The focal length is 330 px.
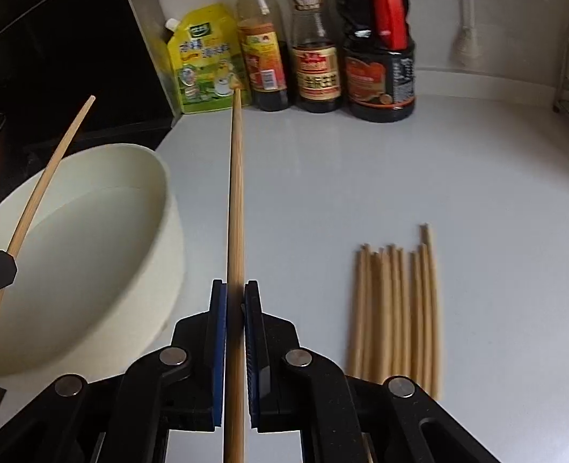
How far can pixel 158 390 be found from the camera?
6.3 cm

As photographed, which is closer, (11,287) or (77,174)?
(11,287)

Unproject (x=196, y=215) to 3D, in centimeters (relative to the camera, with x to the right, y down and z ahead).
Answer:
(-9.5, -1.8, 35.0)

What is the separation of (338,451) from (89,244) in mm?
336

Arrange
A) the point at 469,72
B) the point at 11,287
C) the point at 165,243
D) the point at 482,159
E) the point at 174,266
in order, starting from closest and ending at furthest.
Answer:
the point at 165,243 < the point at 174,266 < the point at 11,287 < the point at 482,159 < the point at 469,72

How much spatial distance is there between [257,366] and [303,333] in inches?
6.81

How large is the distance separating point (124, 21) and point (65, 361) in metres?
0.462

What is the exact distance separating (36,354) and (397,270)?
1.057 ft

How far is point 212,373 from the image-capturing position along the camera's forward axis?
7.5cm

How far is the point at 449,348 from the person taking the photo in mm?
215

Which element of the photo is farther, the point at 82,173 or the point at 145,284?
the point at 82,173

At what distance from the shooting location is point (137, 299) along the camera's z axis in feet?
0.651

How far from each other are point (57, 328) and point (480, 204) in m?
0.426

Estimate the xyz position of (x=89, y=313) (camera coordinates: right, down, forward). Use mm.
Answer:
(-167, 74, 246)

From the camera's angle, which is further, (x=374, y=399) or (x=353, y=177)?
(x=353, y=177)

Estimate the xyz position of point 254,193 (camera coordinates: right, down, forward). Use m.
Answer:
(-0.032, -0.041, 0.359)

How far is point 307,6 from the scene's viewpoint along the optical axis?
344 mm

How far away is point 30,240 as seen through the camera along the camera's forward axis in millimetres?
327

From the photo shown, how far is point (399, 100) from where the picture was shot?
393mm

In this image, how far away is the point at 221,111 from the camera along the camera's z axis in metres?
0.511

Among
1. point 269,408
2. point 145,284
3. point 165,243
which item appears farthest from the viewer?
point 165,243

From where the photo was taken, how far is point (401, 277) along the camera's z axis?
0.259 m

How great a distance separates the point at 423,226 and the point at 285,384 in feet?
0.848
